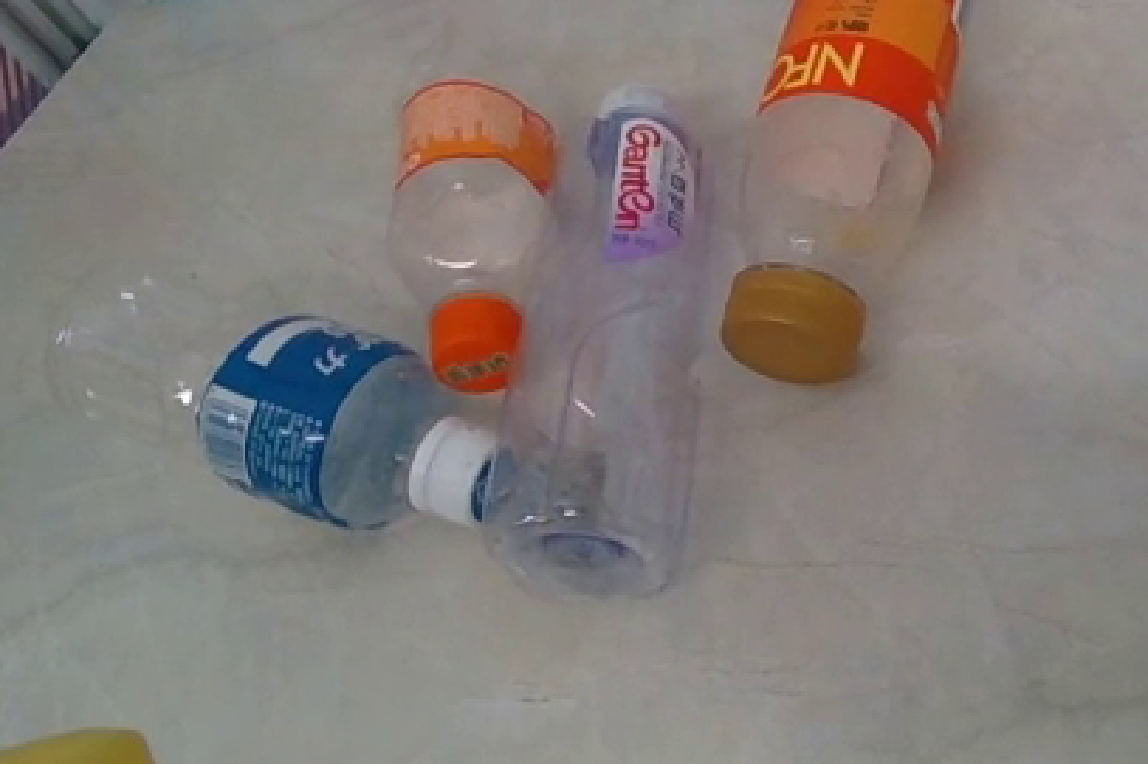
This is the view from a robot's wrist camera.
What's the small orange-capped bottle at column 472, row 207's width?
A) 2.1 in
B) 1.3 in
A
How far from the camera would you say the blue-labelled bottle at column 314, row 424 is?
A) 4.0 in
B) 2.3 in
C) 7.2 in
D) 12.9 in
D
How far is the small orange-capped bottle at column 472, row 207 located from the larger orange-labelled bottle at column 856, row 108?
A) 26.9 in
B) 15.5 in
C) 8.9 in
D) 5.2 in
D
